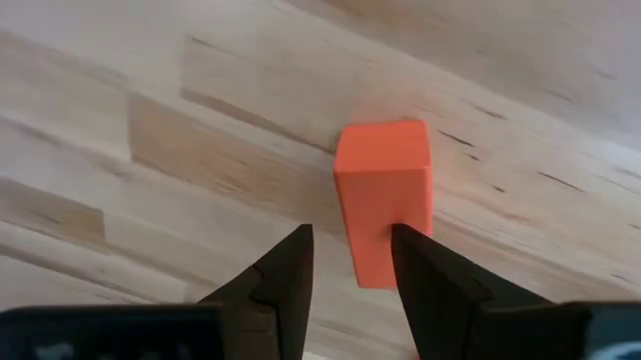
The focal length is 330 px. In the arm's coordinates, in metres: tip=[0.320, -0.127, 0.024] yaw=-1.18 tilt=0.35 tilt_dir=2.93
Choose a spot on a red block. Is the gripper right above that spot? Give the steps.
Red block: at (384, 163)
Where the gripper would land: (360, 229)
Offset right in the picture ~ 0.005 m
Offset up in the picture ~ 0.025 m
Picture right, in the arm's axes = (cos(yaw), sin(yaw)) = (cos(-1.18), sin(-1.18)) = (0.381, -0.925)
Picture up, in the arm's axes = (-sin(yaw), cos(yaw)) = (0.925, 0.381)
Move = offset right * picture right + offset up * picture up = 0.005 * (0.381, -0.925) + 0.025 * (0.925, 0.381) = (0.025, 0.005) m
Goal = tip + move = (0.320, -0.127) + (0.025, 0.005) = (0.345, -0.122) m
Length of the move = sqrt(0.025**2 + 0.005**2) = 0.025 m
Lined up (within 0.02 m)? 0.025 >= 0.02, so no
